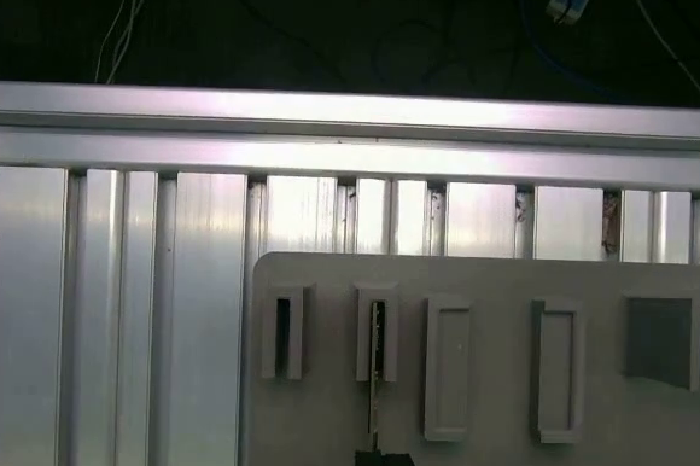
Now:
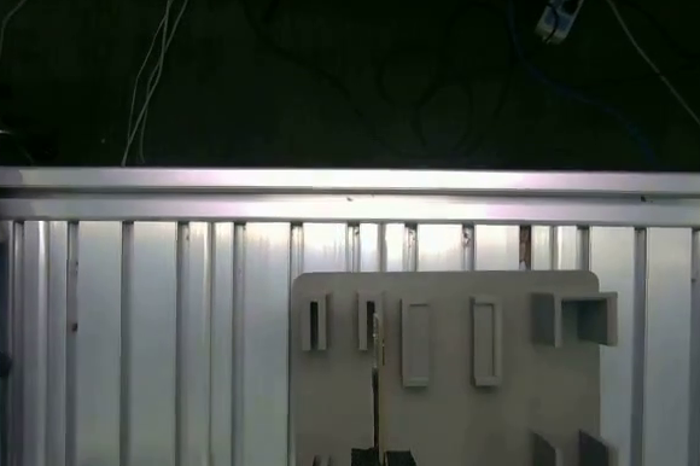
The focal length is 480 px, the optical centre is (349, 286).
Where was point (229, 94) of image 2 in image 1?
[206, 68]
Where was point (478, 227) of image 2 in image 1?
[541, 190]
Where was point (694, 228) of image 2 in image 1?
out of view
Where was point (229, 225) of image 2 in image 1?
[152, 176]
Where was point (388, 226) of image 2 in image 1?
[400, 184]
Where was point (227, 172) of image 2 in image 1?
[150, 92]
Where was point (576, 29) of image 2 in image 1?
[590, 10]
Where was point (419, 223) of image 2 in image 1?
[449, 182]
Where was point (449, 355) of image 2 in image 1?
[495, 390]
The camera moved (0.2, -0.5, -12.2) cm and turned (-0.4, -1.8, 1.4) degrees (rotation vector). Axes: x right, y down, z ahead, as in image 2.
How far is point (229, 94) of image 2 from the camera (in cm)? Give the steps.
Match in image 1: (206, 68)
Lens distortion: small
With the camera's turn undone = (206, 68) rotated by (0.4, 1.8, -1.4) degrees = (217, 69)
Shift in y = 69 - 94 = -25 px
Pixels from centre = 69 - 286 = -217 px
Depth = (focal length · move down - pixels from centre · move ahead) / shift = (480 · (-0.5) - (-217) · (-12.2)) / (-25) = (-240 - 2647.4) / (-25) = -2887.4 / (-25) = 115.5 cm
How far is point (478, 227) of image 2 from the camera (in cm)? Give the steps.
Match in image 1: (541, 190)
Lens distortion: small
With the camera's turn undone = (541, 190) rotated by (0.4, 1.8, -1.4) degrees = (557, 180)
Shift in x = 557 - 478 = 79 px
Pixels from centre = 557 - 349 = 208 px
Depth = (focal length · move right - pixels from centre · move ahead) / shift = (480 · 0.2 - 208 · (-12.2)) / 79 = (96 - (-2537.6)) / 79 = 2633.6 / 79 = 33.3 cm
